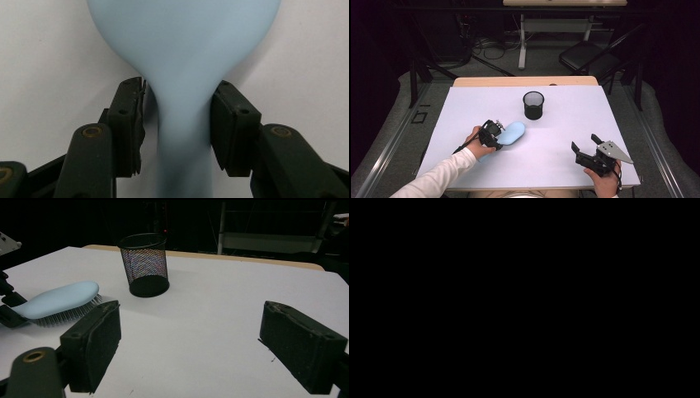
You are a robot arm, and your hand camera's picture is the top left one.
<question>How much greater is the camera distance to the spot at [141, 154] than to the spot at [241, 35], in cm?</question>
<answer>4.0</answer>
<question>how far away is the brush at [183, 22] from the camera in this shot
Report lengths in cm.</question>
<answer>7.3</answer>
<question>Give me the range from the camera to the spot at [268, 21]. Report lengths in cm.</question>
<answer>7.6</answer>
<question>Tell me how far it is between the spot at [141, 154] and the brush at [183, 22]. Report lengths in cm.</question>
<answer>7.0</answer>
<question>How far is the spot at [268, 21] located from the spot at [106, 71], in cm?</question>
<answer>7.5</answer>
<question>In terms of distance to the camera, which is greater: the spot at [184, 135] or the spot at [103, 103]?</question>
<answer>spot at [103, 103]</answer>
